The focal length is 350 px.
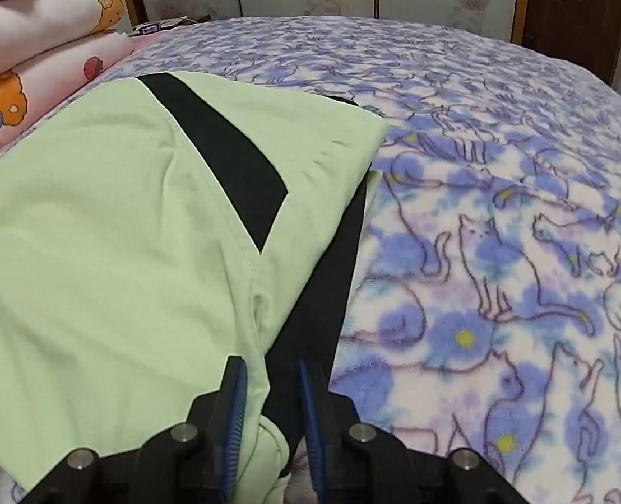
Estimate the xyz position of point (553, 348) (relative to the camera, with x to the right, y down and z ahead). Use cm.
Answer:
(17.4, 6.3, 19.2)

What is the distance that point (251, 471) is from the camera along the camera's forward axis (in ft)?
0.28

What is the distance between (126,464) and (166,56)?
93.6 cm

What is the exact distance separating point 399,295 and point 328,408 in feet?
0.52

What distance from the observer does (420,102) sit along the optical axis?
0.45 metres

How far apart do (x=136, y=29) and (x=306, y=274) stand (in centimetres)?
182.7

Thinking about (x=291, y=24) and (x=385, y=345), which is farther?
(x=291, y=24)

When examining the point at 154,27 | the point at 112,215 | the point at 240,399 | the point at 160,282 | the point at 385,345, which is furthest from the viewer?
the point at 154,27

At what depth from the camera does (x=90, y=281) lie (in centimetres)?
13.3

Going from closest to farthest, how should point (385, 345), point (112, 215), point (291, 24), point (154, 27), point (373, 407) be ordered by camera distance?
point (112, 215) → point (373, 407) → point (385, 345) → point (291, 24) → point (154, 27)

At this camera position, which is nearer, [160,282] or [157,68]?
[160,282]

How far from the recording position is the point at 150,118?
0.23 meters

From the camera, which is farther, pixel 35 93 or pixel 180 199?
pixel 35 93

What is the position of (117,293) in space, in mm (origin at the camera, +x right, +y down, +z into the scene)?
(-83, 17, 132)

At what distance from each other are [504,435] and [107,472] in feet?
0.67

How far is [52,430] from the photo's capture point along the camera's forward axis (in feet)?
0.29

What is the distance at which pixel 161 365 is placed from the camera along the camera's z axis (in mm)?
112

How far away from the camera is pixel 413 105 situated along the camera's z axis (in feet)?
1.43

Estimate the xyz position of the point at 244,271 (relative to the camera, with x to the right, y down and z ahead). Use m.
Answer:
(-0.026, 0.008, 0.137)

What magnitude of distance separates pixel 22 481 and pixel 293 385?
0.12 m

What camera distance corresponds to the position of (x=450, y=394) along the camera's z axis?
0.18 meters

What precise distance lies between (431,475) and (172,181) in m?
0.18

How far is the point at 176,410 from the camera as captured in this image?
0.329ft
